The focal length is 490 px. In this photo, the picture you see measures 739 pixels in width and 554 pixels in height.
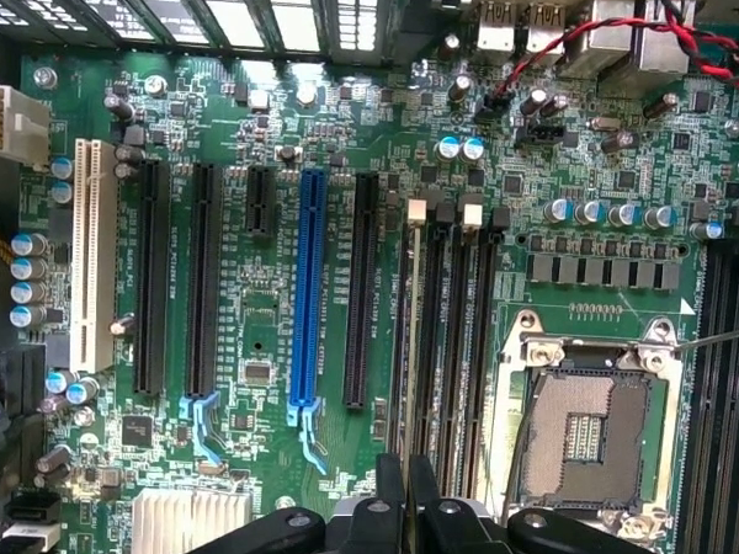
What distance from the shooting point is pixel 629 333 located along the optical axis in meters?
0.198

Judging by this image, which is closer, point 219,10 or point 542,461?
point 219,10

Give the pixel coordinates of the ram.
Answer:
(413,330)

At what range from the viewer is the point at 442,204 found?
0.579 feet

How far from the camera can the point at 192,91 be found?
189 millimetres

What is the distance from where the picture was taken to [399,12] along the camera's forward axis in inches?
6.05

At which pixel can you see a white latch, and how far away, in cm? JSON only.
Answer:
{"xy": [419, 212], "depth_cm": 17.4}

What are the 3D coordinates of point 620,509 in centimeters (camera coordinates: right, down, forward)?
(10.5, 9.7, 19.9)

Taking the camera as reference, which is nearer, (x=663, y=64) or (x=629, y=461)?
(x=663, y=64)

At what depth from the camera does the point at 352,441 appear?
0.645ft

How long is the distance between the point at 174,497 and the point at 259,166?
0.442ft

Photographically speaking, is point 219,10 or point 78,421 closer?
point 219,10

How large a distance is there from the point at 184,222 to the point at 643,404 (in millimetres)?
200

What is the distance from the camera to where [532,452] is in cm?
19.7

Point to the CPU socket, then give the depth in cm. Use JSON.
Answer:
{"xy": [589, 429], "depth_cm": 19.8}

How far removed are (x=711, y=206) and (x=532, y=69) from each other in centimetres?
9.1

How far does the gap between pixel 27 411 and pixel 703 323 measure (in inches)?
10.64

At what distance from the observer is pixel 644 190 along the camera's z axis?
195 mm

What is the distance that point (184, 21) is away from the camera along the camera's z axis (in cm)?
16.6

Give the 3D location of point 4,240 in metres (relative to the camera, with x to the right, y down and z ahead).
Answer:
(-0.140, -0.014, 0.183)
